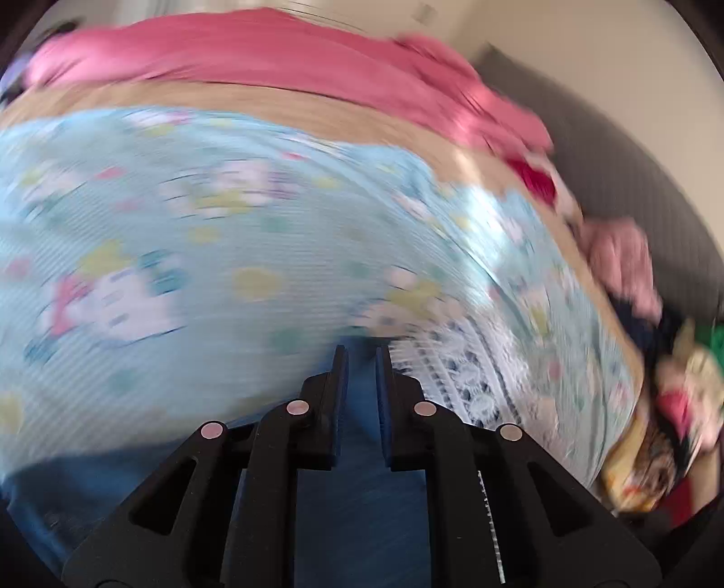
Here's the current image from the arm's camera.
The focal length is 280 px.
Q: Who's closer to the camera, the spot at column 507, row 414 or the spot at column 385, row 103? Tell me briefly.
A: The spot at column 507, row 414 is closer.
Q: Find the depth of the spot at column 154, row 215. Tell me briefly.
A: Somewhere near 16.7 centimeters.
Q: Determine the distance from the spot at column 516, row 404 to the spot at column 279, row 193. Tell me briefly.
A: The distance is about 28.0 centimeters.
